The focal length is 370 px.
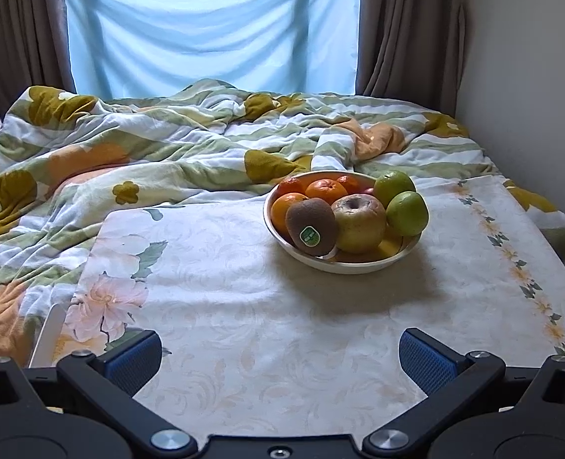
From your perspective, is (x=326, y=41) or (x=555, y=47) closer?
(x=555, y=47)

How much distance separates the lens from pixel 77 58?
1339 mm

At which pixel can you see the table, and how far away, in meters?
(255, 349), 0.334 meters

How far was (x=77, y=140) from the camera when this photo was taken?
0.921 m

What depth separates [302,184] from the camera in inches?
20.24

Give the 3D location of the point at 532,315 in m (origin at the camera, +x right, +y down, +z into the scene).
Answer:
(0.298, 0.098, 0.359)

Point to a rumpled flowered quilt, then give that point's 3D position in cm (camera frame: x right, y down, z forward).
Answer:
(81, 160), at (-53.6, -19.0, 87.8)

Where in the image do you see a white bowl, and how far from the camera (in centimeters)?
(320, 262), 38.1 centimeters

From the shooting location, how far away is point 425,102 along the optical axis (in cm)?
151.0

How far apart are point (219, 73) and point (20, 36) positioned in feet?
2.949

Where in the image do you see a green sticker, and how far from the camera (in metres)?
[309, 238], 0.374 metres

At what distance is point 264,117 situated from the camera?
1206mm

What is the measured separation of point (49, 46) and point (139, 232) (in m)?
1.270

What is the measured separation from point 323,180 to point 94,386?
1.394 feet

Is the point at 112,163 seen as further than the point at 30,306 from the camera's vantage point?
Yes

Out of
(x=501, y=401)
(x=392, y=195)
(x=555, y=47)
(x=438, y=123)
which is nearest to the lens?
(x=501, y=401)

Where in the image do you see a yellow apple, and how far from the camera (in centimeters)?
[358, 222], 39.3 centimeters

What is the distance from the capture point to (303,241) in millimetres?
377

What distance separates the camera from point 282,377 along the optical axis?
0.312m

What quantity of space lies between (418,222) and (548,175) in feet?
2.803

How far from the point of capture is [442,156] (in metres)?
1.002

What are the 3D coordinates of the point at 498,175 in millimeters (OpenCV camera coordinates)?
(622, -164, 932)
